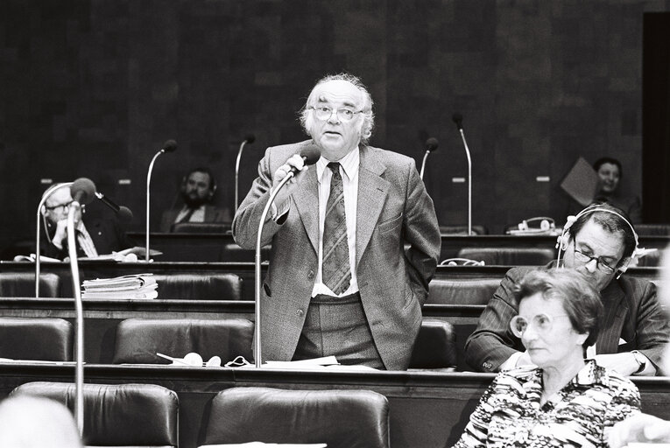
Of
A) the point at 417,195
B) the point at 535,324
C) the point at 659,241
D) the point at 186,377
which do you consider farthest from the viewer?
the point at 659,241

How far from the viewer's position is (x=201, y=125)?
57.0 ft

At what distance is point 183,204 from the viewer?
1705 centimetres

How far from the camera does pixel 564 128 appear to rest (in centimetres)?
1677

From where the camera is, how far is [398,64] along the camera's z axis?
1697 cm

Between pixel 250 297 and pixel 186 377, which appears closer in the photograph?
pixel 186 377

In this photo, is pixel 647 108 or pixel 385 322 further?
pixel 647 108

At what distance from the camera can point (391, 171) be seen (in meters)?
6.49

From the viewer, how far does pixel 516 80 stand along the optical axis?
1677 centimetres

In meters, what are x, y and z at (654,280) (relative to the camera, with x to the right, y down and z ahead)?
(1.35, 0.24, 8.53)

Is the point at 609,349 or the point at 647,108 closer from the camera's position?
the point at 609,349

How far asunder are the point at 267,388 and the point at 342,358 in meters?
0.97

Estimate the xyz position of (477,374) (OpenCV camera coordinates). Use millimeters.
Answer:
(367, 389, 5184)

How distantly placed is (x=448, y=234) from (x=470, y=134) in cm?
403

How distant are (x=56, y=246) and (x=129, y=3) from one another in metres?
5.65

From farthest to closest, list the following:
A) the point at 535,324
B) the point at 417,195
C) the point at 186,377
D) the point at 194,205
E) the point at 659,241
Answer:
the point at 194,205 → the point at 659,241 → the point at 417,195 → the point at 186,377 → the point at 535,324

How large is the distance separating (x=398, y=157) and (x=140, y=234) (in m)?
7.08

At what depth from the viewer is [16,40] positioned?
57.2ft

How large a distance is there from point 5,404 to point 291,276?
346cm

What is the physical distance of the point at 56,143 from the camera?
17.6 metres

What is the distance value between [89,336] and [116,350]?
1363mm

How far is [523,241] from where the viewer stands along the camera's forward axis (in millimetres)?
11586

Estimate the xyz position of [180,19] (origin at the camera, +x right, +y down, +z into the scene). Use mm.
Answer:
(-1332, -1768, 17406)
